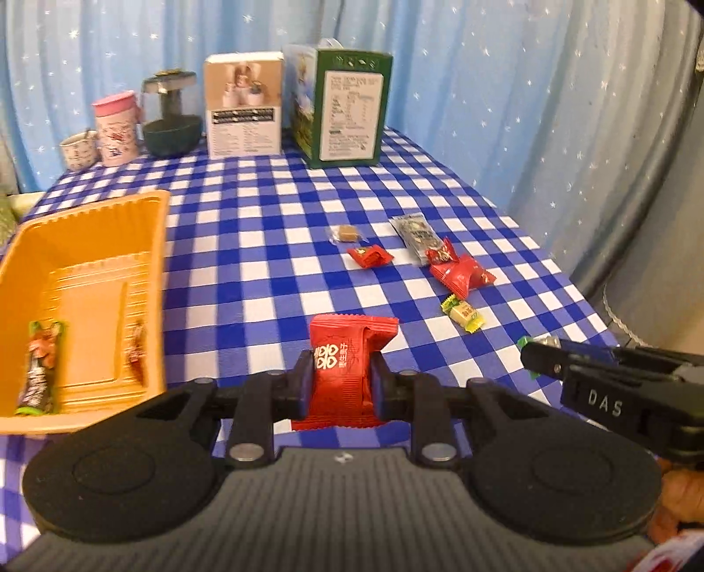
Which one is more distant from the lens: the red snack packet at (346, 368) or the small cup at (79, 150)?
The small cup.

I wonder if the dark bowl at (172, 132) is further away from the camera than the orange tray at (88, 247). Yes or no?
Yes.

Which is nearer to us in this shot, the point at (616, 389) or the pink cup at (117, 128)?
The point at (616, 389).

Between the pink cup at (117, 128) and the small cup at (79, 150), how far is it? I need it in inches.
4.0in.

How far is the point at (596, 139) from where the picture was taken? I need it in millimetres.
730mm.

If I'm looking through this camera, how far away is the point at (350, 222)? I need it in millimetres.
420mm.

